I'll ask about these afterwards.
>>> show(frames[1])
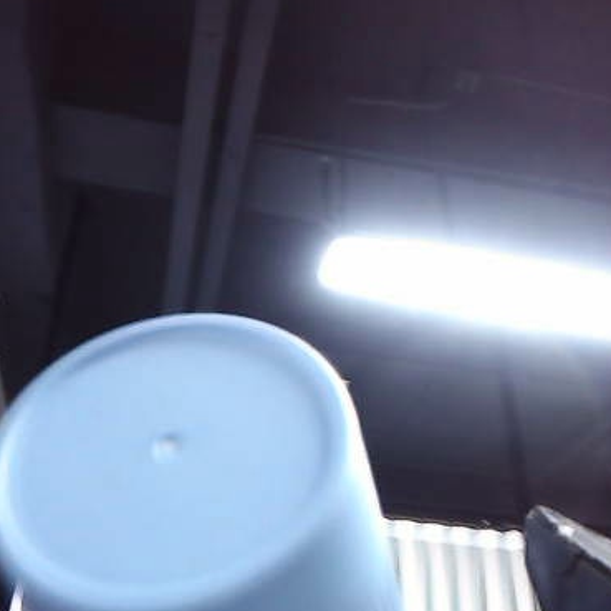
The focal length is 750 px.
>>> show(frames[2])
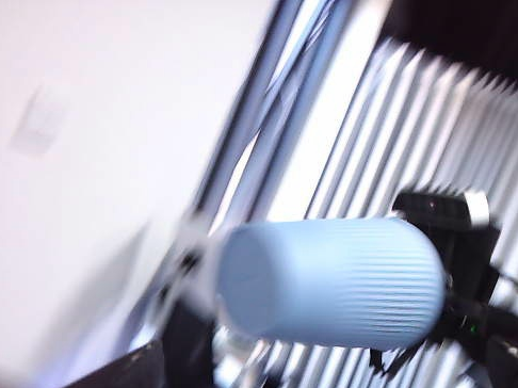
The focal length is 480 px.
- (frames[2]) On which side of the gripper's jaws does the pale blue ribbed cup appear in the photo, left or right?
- Right.
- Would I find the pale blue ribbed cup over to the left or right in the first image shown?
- Left.
